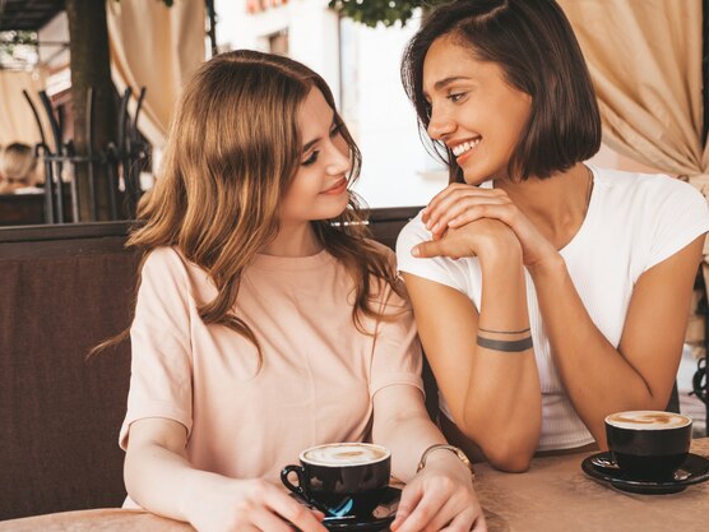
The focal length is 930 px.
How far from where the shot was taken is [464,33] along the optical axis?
6.21 ft

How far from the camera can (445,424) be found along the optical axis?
1.94 metres

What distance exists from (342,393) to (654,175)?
2.94ft

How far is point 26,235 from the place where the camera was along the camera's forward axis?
211cm

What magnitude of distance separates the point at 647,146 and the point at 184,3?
3.22 metres

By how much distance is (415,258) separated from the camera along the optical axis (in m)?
1.81

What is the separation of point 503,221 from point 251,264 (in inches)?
19.2

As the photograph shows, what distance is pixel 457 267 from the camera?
185 centimetres

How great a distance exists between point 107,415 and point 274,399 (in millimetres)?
624

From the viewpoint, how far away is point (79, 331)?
6.87 ft

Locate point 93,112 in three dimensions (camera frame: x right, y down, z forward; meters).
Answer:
(-1.29, -0.75, 4.57)

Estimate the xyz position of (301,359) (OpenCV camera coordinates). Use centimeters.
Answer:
(-10, 17, 171)

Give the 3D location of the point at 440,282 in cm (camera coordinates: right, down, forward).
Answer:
(17, 3, 180)

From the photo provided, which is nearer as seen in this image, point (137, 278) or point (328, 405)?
point (328, 405)

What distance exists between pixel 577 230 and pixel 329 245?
0.52m

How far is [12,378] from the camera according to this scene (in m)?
2.05

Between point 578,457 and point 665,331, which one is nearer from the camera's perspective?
point 578,457

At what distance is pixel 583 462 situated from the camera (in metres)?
1.33

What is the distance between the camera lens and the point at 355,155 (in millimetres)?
1902

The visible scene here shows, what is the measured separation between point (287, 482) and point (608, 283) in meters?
0.97

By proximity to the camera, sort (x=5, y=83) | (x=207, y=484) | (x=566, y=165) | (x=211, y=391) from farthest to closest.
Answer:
1. (x=5, y=83)
2. (x=566, y=165)
3. (x=211, y=391)
4. (x=207, y=484)

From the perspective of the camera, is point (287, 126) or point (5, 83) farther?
point (5, 83)

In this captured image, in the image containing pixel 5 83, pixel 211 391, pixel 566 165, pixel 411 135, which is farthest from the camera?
pixel 5 83
